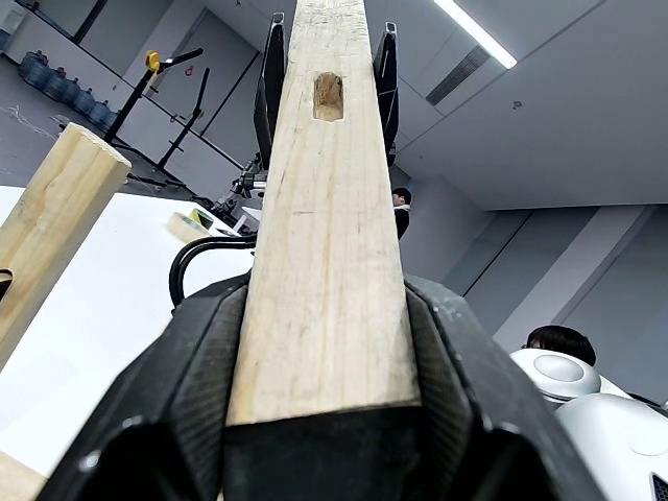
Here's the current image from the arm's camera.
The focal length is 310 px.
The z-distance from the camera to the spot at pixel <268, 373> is 6.9 cm.
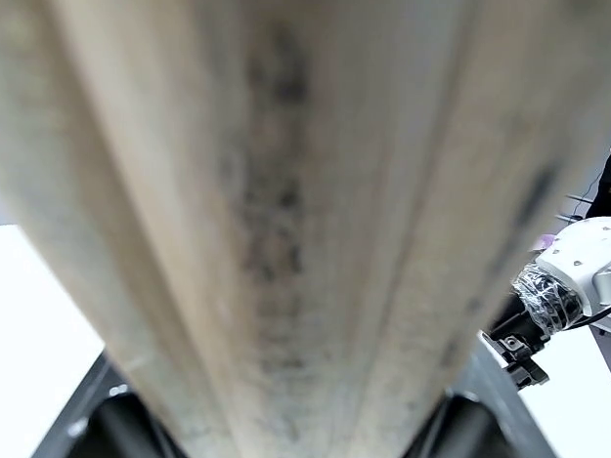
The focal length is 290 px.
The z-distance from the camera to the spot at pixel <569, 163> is 4.1 cm.
